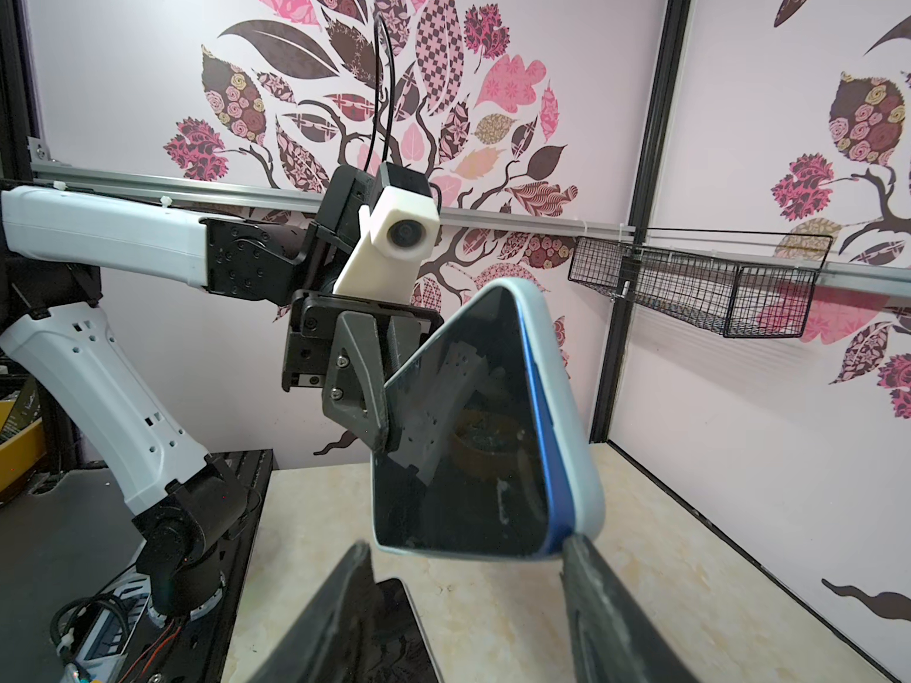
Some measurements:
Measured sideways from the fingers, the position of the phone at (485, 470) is 0.4 centimetres right.
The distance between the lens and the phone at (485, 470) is 11.4 centimetres.
